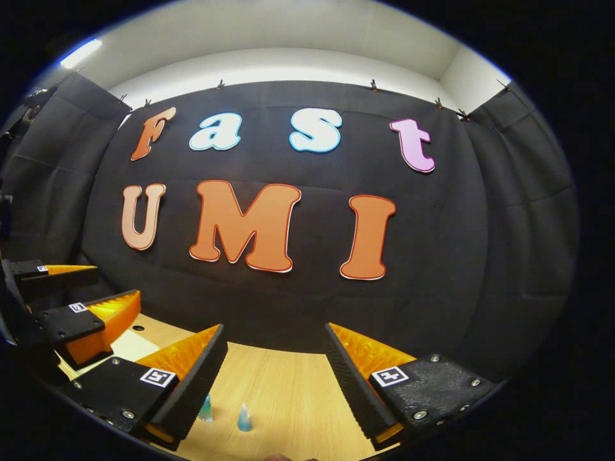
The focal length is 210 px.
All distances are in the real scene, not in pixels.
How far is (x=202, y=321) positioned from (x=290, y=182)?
2.115 ft

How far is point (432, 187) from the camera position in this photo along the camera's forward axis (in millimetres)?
623

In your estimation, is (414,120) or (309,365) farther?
(414,120)

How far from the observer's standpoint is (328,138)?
0.65m

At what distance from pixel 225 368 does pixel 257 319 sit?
0.23 metres

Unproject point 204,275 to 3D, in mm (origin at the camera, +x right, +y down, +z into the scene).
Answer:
(-342, 172, 610)

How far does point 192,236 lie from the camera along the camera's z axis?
61.3 centimetres

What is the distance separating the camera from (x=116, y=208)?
618mm

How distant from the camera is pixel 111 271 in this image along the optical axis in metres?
0.59

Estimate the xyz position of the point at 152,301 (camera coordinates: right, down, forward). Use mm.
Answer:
(-618, 329, 613)

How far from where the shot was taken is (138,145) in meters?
0.67

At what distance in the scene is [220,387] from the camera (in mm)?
363

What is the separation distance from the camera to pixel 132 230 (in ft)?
2.01

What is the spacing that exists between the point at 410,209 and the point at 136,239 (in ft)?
3.36

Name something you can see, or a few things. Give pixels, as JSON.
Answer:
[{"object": "counter", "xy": [284, 397]}]

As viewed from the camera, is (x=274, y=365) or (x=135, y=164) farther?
(x=135, y=164)

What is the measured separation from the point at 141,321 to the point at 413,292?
1.07 meters
